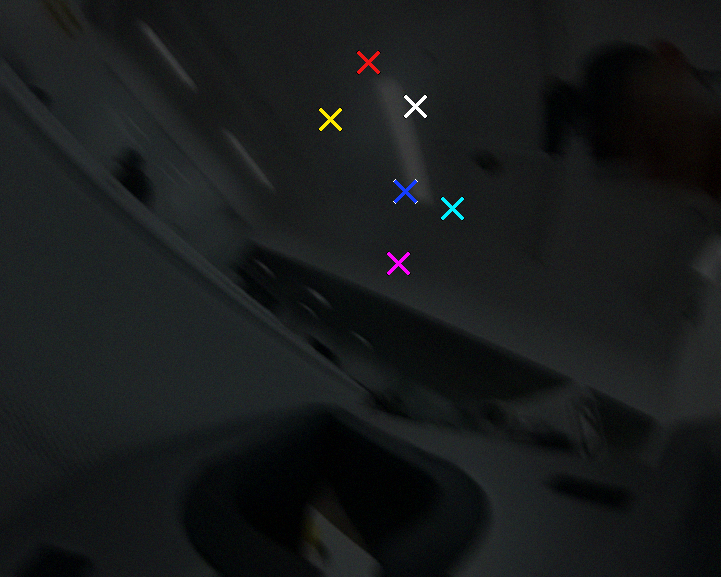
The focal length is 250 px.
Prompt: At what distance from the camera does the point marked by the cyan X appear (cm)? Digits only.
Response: 339

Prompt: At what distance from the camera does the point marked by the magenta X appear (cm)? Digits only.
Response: 374

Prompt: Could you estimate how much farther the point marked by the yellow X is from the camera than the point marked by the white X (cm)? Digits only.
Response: 81

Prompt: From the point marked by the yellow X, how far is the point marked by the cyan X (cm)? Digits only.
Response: 217

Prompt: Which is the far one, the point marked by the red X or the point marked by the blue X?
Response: point marked by the blue X

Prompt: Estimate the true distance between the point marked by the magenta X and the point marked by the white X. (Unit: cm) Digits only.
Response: 208

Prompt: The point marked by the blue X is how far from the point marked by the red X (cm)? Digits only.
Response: 183

